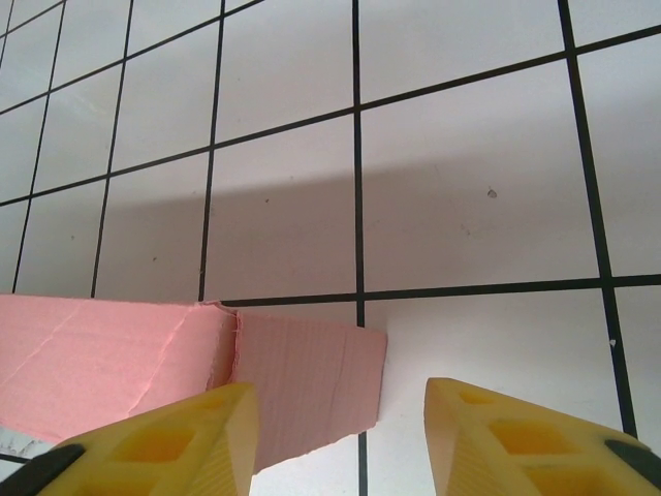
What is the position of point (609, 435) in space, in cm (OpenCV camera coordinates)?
(4.5, 2.9, 6.4)

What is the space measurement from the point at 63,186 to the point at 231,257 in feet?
0.628

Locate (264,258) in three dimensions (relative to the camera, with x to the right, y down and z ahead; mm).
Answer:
(-36, 4, 224)

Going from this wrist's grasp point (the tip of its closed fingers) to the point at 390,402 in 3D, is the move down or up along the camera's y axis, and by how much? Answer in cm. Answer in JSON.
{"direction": "down", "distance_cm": 3.1}

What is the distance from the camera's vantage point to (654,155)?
15.4 centimetres

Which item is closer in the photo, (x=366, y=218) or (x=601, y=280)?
(x=601, y=280)

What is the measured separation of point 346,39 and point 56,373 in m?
0.212

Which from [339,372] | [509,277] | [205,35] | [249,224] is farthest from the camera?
[205,35]

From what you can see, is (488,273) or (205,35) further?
(205,35)

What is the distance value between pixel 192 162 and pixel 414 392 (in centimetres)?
19.5

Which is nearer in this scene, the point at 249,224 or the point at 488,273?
the point at 488,273

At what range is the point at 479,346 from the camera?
0.167m

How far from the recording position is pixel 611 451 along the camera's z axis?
0.197 ft

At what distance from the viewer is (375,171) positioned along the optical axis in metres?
0.205

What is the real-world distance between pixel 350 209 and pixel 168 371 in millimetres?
130

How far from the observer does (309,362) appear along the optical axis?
0.121 metres

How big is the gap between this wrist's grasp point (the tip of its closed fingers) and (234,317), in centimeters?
3.1

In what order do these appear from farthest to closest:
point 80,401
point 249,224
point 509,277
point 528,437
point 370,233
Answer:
point 249,224, point 370,233, point 509,277, point 80,401, point 528,437

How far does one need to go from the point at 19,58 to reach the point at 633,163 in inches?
20.62

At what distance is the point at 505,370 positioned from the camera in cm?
16.1

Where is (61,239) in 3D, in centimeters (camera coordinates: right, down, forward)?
(-20.8, -1.0, 31.2)

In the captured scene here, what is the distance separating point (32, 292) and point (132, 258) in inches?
4.41

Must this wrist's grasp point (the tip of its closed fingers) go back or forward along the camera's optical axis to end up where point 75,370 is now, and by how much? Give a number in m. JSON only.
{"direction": "forward", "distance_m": 0.021}

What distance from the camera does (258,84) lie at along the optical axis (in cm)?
25.3

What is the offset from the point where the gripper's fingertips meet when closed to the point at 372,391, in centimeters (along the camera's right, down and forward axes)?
(1.6, 2.4, 8.0)

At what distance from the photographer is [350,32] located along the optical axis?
23.0cm

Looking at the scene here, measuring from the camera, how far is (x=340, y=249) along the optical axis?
205mm
